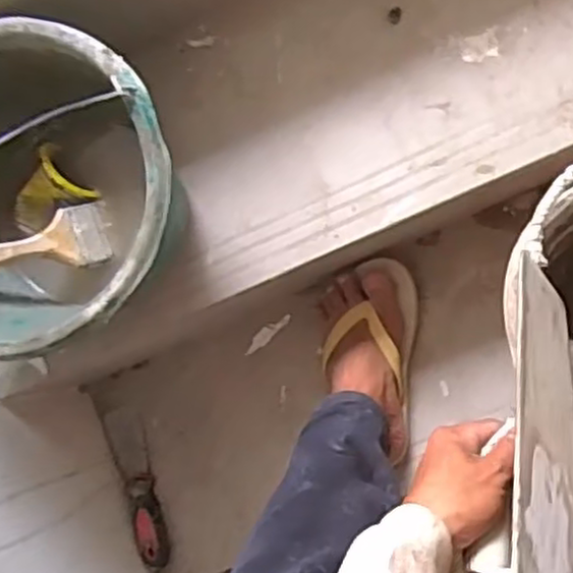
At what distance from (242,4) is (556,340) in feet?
1.484

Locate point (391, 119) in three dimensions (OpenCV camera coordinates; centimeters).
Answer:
(10.7, -16.9, 72.7)

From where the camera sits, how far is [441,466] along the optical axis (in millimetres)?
476

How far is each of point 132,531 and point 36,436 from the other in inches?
7.48

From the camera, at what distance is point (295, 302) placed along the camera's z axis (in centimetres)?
92.2

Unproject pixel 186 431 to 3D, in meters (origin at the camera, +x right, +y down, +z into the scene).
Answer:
(-0.121, 0.183, 0.962)

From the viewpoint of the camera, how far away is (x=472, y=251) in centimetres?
87.4

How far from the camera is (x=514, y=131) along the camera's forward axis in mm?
689

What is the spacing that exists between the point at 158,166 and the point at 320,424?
0.324 m

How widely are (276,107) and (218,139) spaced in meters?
0.070

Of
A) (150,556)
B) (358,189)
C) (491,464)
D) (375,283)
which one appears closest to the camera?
(491,464)

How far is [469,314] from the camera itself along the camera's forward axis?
0.872 metres

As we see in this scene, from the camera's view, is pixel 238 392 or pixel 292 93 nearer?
pixel 292 93

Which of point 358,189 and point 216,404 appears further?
point 216,404

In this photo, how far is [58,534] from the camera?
0.824m

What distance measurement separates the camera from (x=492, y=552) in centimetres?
46.6

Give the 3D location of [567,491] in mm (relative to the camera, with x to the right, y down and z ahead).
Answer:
(194, 141, 482)

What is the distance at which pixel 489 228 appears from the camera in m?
0.869

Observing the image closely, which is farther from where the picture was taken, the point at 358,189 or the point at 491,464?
the point at 358,189

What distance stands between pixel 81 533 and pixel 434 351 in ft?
1.464

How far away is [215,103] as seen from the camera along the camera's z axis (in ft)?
2.542

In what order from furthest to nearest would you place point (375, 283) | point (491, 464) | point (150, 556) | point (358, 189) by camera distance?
1. point (150, 556)
2. point (375, 283)
3. point (358, 189)
4. point (491, 464)

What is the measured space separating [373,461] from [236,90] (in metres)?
0.403
